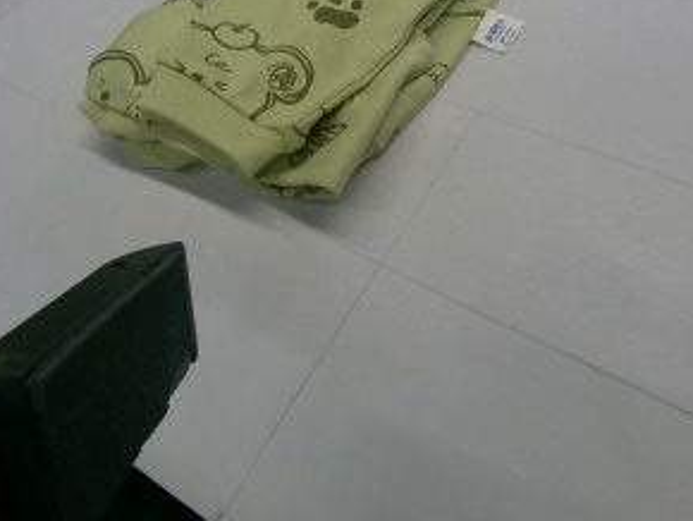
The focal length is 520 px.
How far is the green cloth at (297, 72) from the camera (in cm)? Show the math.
Real span ≈ 16.9 cm
Opposite edges: (89, 72), (448, 72)
Apparent span = 448 - 89 = 359 px
Distance = focal length × real span / apparent span = 520 × 16.9 / 359 = 24.5 cm
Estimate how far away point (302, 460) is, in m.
0.179
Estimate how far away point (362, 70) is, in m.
0.238
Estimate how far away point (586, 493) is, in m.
0.165
